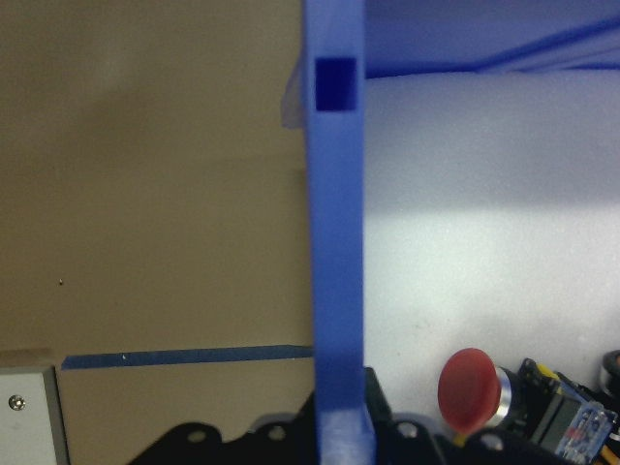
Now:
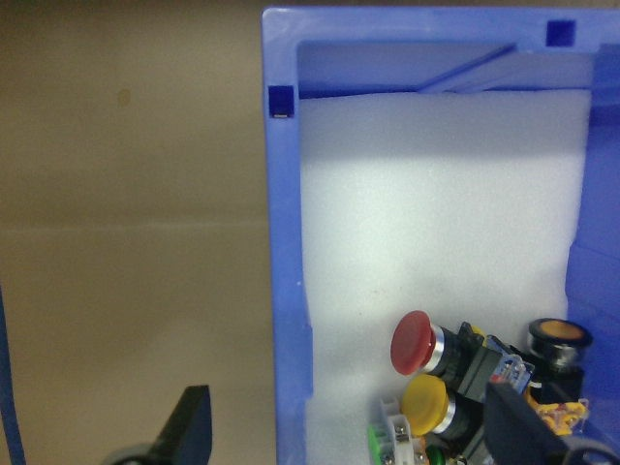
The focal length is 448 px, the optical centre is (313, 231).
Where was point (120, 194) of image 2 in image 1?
out of view
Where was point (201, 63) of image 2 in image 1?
out of view
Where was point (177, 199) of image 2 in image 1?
out of view
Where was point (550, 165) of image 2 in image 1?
out of view
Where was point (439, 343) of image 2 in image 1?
moved
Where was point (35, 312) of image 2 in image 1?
out of view
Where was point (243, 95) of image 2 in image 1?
out of view
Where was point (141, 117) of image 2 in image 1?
out of view
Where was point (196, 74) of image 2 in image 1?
out of view
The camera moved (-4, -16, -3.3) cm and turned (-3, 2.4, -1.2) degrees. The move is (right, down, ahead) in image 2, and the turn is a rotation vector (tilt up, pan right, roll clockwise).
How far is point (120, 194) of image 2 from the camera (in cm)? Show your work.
Match in image 1: out of view, so can't triangulate
Estimated depth ≈ 26.6 cm
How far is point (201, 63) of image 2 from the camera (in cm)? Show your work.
Match in image 1: out of view, so can't triangulate
Estimated depth ≈ 25.5 cm
